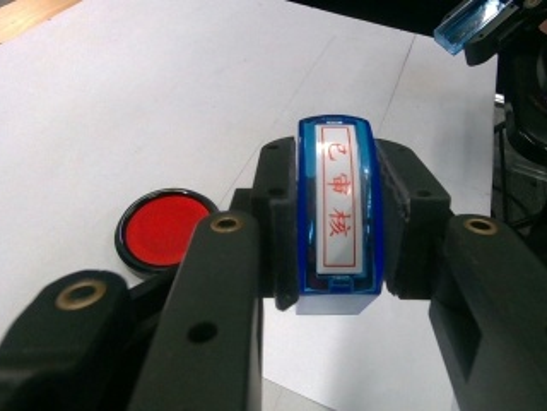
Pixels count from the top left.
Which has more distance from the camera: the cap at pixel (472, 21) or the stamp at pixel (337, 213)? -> the cap
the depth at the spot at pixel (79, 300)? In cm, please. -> approx. 6.4 cm
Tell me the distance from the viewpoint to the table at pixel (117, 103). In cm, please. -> approx. 35.2 cm
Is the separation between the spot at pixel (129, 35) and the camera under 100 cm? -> yes
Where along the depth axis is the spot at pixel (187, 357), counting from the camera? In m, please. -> approx. 0.051 m
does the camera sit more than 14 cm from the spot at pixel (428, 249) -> no
